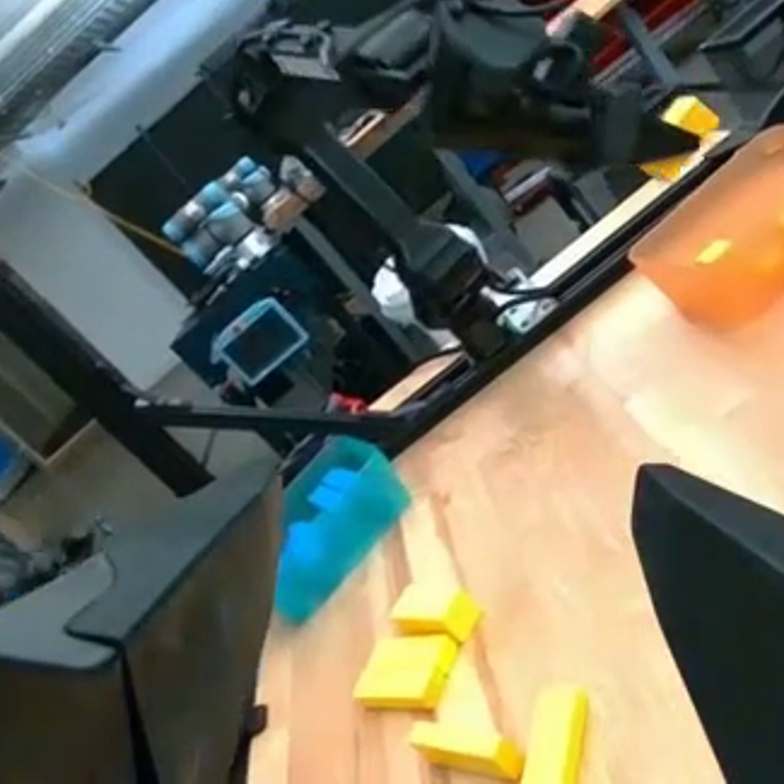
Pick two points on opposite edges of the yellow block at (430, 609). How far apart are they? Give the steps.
Physical size: about 6.5 cm
Opposite edges: (397, 605), (479, 616)
Apparent size = sqrt((479 - 397)^2 + (616 - 605)^2) = 83 px
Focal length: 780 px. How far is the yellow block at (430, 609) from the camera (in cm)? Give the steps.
Depth = focal length * physical size / apparent size = 780 * 6.5 / 83 = 61.1 cm
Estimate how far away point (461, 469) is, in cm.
76.9
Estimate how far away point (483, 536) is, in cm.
65.1
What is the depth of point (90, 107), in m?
4.914
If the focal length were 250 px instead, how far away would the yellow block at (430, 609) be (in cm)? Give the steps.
Depth = focal length * physical size / apparent size = 250 * 6.5 / 83 = 19.6 cm
